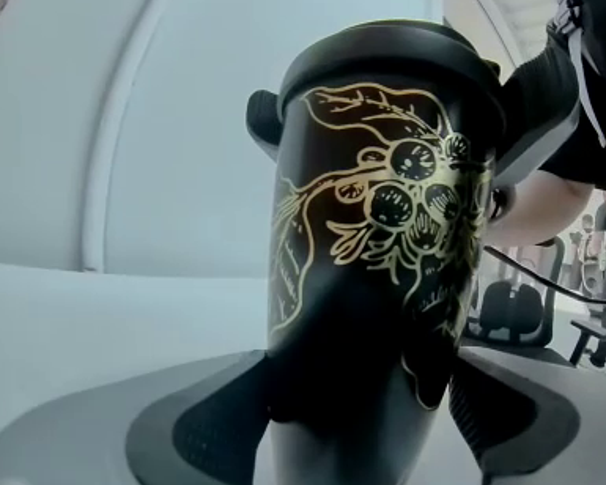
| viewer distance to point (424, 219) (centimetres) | 7 |
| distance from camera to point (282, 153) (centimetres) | 9 |
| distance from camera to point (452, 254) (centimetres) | 7 |
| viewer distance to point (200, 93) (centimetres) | 46 |
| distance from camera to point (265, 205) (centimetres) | 57 |
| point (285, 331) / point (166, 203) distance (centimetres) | 49 |
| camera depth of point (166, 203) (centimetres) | 47 |
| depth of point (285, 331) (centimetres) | 9 |
